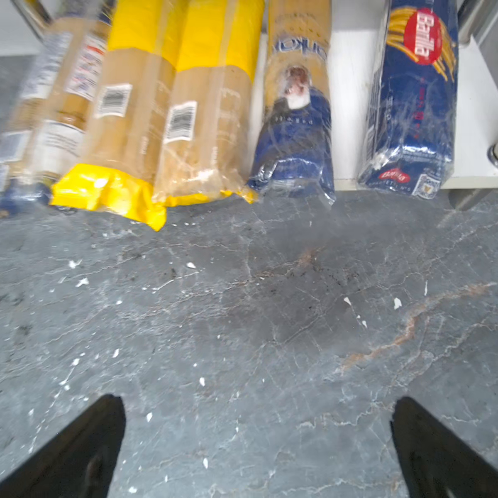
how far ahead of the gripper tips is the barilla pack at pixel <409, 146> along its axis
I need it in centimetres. 15.1 cm more.
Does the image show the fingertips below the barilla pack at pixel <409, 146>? Yes.
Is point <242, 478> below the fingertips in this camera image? Yes.
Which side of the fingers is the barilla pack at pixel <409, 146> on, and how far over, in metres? Probably 0.113 m to the right.
